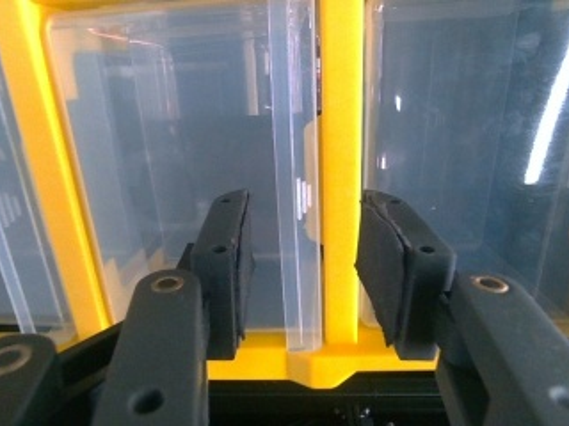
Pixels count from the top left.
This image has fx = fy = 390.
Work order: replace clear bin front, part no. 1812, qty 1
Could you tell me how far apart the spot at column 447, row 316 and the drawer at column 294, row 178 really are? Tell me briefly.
Roughly 6.1 centimetres.
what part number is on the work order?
The part number is 1812.
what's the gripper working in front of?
It's in front of a yellow frame holding clear plastic bins or panels.
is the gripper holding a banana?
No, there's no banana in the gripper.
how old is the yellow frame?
can't tell from the photo
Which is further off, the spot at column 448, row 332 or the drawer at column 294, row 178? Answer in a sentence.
The drawer at column 294, row 178 lies farther out.
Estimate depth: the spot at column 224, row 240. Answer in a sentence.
It's roughly 8.1 centimetres from the lens.
